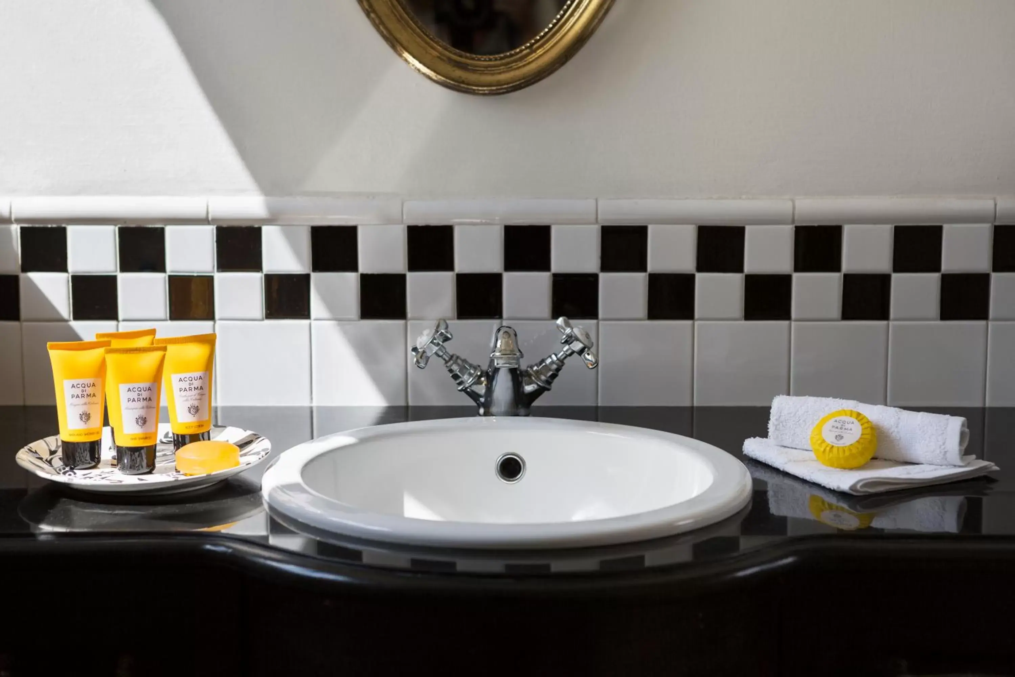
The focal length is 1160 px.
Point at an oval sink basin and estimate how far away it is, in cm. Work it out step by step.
Pixel: (504, 485)
Edge pixels: (265, 485), (748, 485)
Size in pixels = 748 − 265 = 483 px
Real size ≈ 51.5 cm
Depth = focal length × real size ÷ size in pixels = 1160 × 51.5 ÷ 483 = 123.7 cm
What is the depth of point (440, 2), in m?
1.422
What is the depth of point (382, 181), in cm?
144.8
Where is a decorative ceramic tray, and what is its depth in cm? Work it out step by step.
Pixel: (150, 482)
Edge pixels: (18, 464), (266, 456)
Size in pixels = √((266 − 18)² + (464 − 456)²) = 248 px
Real size ≈ 23.7 cm
Depth = focal length × real size ÷ size in pixels = 1160 × 23.7 ÷ 248 = 110.9 cm
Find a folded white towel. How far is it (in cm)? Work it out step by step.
Pixel: (864, 474)
Edge pixels: (744, 452), (994, 470)
Size in pixels = √((994 − 744)² + (470 − 452)²) = 251 px
Real size ≈ 24.1 cm
Depth = focal length × real size ÷ size in pixels = 1160 × 24.1 ÷ 251 = 111.4 cm
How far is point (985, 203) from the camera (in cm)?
143.4
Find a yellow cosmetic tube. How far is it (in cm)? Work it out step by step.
Pixel: (79, 399)
Edge pixels: (77, 341), (81, 467)
Size in pixels = √((81 − 77)² + (467 − 341)²) = 126 px
Real size ≈ 12.1 cm
Depth = focal length × real size ÷ size in pixels = 1160 × 12.1 ÷ 126 = 111.4 cm
